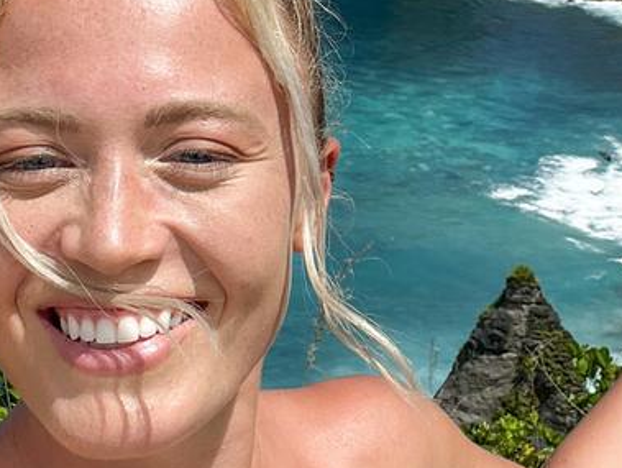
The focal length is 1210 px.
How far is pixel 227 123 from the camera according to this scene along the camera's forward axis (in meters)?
1.36

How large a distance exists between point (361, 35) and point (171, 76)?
142 ft

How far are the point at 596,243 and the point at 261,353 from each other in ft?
84.1

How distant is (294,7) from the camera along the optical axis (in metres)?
1.53

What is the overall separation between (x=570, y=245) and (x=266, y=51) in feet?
84.1

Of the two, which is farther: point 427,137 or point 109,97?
point 427,137

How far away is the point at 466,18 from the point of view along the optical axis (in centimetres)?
4585

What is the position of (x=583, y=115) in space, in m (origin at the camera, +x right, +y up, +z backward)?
(8.04, 3.49, -35.38)

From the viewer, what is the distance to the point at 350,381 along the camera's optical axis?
1935 mm

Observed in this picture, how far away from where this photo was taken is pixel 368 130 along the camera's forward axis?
1348 inches

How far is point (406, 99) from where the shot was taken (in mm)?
36946

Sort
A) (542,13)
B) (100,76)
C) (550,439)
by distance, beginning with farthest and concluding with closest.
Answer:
(542,13) → (550,439) → (100,76)

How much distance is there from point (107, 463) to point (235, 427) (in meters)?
0.18

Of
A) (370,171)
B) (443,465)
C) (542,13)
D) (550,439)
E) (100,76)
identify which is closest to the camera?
(100,76)

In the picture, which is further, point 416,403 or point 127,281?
point 416,403

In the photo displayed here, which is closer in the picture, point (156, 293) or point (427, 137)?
point (156, 293)

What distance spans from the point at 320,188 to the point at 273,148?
143 millimetres

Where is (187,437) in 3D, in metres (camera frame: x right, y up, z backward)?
(-0.15, -0.24, -1.45)

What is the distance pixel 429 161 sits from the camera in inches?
1250

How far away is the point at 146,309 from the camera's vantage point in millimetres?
1318

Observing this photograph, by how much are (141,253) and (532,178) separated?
30.1 metres

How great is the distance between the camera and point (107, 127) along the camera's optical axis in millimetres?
1304

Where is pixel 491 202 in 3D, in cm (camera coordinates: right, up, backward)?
(435, 75, -2900)
